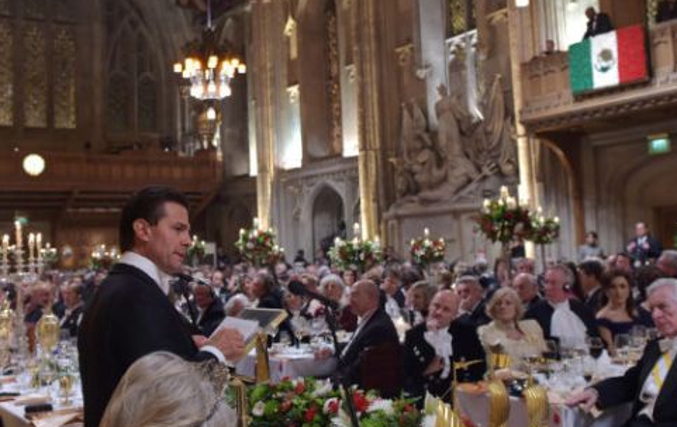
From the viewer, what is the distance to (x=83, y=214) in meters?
22.8

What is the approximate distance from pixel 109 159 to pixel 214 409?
70.4 ft

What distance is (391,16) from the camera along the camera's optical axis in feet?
63.5

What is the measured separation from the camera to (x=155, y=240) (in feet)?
8.71

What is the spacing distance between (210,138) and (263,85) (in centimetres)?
225

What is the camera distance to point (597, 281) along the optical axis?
25.2 ft

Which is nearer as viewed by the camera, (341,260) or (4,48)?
(341,260)

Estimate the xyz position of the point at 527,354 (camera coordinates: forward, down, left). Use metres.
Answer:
(4.91, 0.81, -1.09)

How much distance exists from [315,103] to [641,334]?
1805 centimetres

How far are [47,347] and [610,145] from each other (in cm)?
1110

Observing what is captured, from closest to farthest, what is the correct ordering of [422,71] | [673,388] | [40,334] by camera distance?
1. [673,388]
2. [40,334]
3. [422,71]

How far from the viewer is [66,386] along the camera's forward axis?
4729 millimetres

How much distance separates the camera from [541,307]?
6.21 meters

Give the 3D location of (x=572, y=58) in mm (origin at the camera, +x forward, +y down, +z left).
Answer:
(12763, -2368, -3568)

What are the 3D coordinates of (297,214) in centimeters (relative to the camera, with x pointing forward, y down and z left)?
(2247, 3, 110)

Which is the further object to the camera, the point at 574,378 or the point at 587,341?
the point at 587,341

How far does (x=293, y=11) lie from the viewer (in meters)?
22.5

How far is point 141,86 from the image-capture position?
2686cm

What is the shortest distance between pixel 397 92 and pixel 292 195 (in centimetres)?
487

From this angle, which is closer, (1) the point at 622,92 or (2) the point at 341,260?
(1) the point at 622,92

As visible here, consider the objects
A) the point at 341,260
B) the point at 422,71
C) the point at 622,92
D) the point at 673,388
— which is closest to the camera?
the point at 673,388

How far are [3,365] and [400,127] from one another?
14.1 meters

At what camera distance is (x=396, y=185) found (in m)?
18.8
